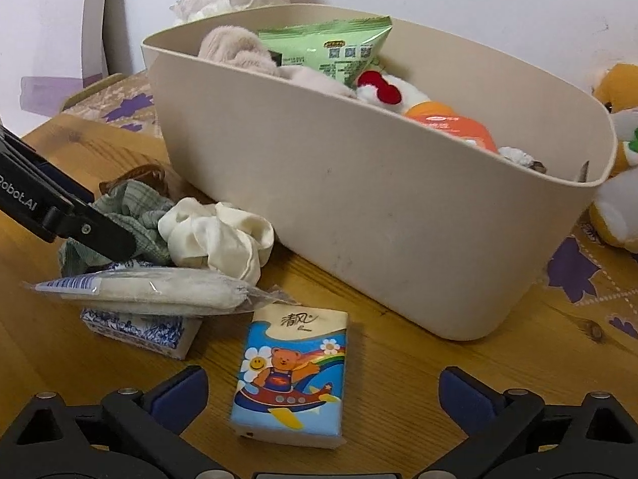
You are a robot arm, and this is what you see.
Input: Let me know whether the cartoon bear tissue pack at (290,377) exceeds 0.9 in in width. True or false?
Output: true
Input: How far apart are the pink plush at (240,50) and the green snack bag at (336,47) in real space, point to point?
Output: Close to 4.7 in.
Input: Now find how far the blue-and-white patterned pack at (140,333) is from the cartoon bear tissue pack at (290,377).
Output: Around 3.0 in.
Input: Which is closer to where the photo was taken from, the pink plush or the green snack bag?
Output: The pink plush is nearer the lens.
